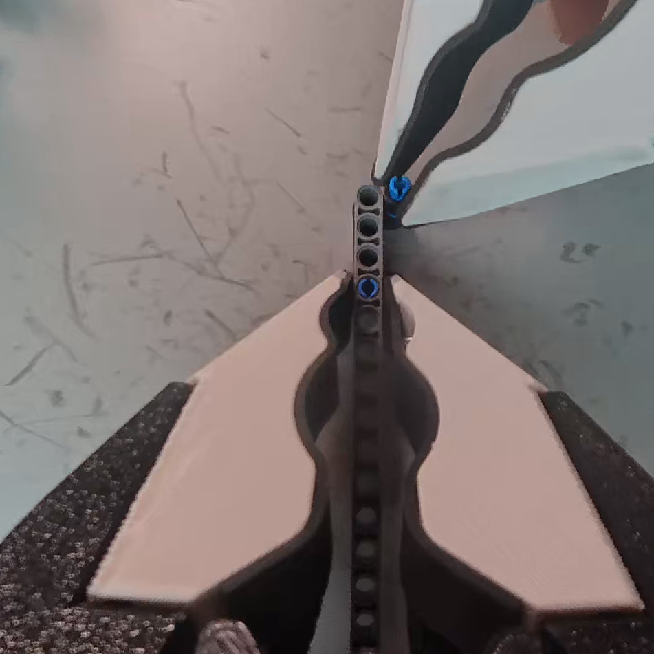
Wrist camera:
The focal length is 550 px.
Query: camera to the spot at (344, 474) distance pls
(in cm)
Result: 14.8 cm
Query: What's the range from the camera to the black holed beam near (368, 243)? (in cm)
Result: 14.2 cm
Query: Can you tell how far the spot at (213, 412) is from the camera? (in cm)
Result: 9.2 cm
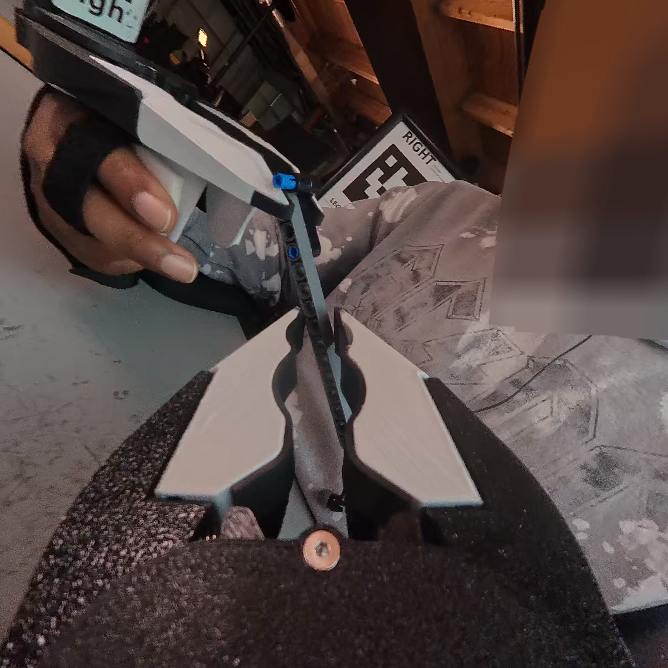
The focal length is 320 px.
Query: camera to the blue pin near (283, 181) distance pls
(in cm)
Result: 11.6 cm
Query: What's the range from the camera to the spot at (361, 444)? (in cm)
Result: 7.4 cm
Query: Can you tell how far the long grey Lego beam near (311, 290) is from the camera? (in cm)
Result: 13.3 cm
